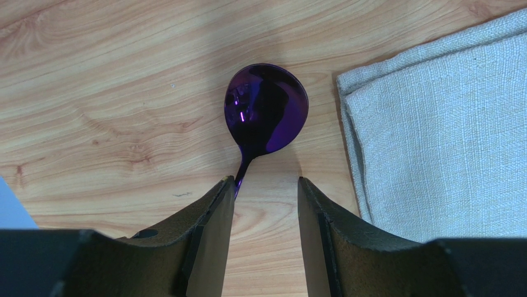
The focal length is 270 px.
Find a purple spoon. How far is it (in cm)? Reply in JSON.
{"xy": [266, 107], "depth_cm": 12.7}
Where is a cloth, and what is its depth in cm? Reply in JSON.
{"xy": [434, 106], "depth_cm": 12.4}
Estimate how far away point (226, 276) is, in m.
0.196
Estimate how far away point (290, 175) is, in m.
0.153
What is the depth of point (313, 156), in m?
0.146
